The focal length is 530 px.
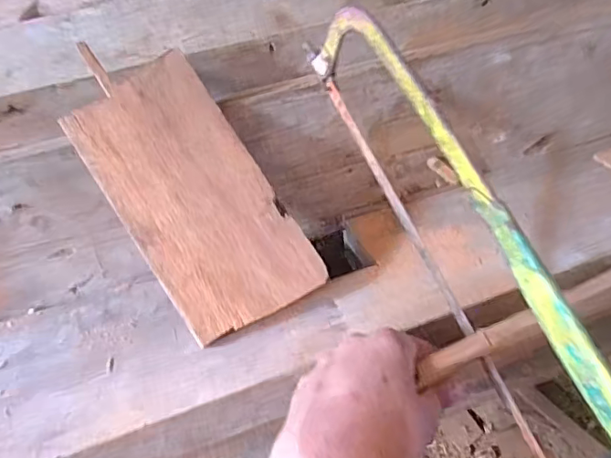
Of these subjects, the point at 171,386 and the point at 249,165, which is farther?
the point at 249,165

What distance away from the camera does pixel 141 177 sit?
396 millimetres

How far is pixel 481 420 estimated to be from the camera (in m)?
0.687

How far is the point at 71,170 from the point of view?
1.362ft

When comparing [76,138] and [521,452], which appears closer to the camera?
[76,138]

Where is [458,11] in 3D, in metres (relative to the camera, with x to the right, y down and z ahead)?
(0.149, -0.212, 0.519)

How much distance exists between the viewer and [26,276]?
427mm

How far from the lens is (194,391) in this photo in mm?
358

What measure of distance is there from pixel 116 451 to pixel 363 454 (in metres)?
0.176

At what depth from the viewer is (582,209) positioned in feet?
1.540

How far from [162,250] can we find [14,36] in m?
0.301

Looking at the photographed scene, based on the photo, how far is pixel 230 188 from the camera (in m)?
0.409

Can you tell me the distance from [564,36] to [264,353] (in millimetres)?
417

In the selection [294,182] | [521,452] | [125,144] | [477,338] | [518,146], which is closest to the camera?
[477,338]

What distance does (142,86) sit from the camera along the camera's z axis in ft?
1.364

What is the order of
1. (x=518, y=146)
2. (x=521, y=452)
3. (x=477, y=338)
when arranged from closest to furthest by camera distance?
(x=477, y=338)
(x=518, y=146)
(x=521, y=452)

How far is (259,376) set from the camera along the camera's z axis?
36.2 centimetres

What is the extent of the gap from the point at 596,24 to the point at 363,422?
1.528ft

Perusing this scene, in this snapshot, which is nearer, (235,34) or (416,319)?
(416,319)

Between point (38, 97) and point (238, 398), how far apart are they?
0.954ft

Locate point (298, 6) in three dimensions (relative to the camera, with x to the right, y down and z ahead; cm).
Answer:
(-0.8, -24.0, 57.6)

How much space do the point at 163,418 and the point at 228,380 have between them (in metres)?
0.048

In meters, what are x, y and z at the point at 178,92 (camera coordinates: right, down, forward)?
(-0.100, -0.107, 0.419)
